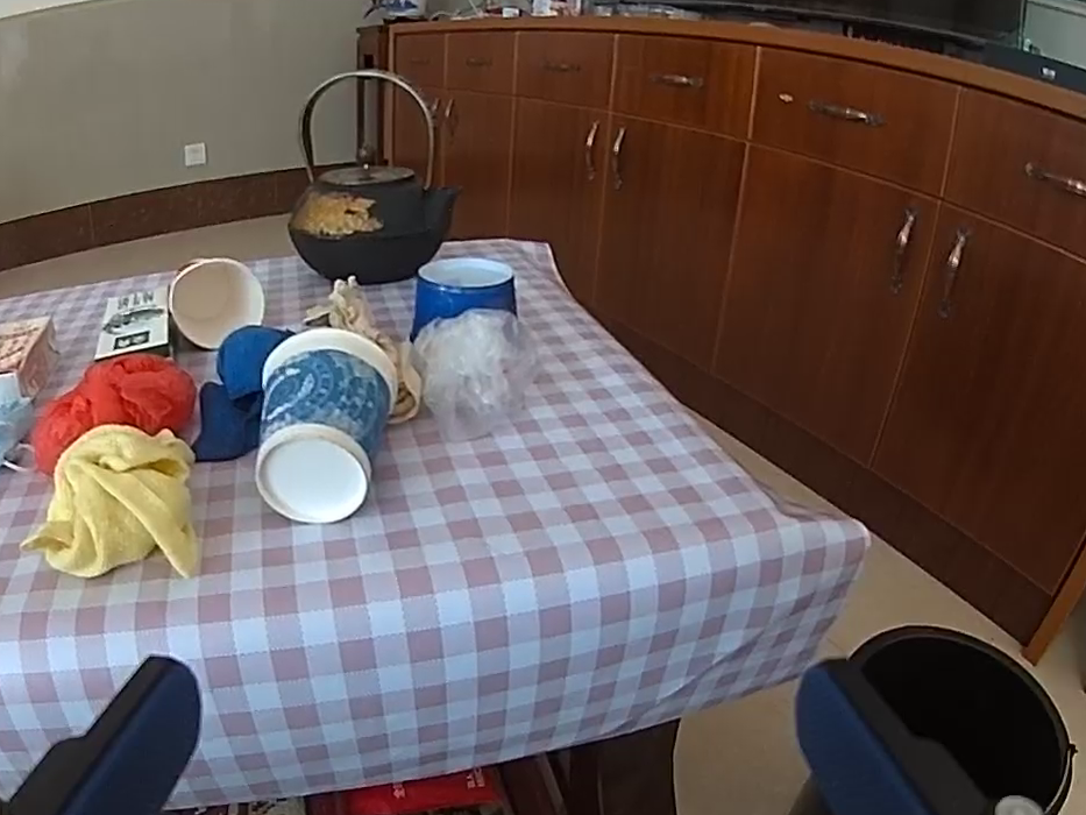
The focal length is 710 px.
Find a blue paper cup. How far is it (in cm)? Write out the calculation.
Location: (326, 377)
Endpoints: (261, 421), (384, 431)
Apparent span = sqrt((384 - 261)^2 + (431 - 421)^2) = 123 px
True span ≈ 5.9 cm
Depth = focal length * true span / apparent span = 710 * 5.9 / 123 = 34.1 cm
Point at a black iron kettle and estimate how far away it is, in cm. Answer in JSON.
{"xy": [371, 225], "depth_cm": 57.1}
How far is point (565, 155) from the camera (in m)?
1.52
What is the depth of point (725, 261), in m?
1.21
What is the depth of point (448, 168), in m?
1.99
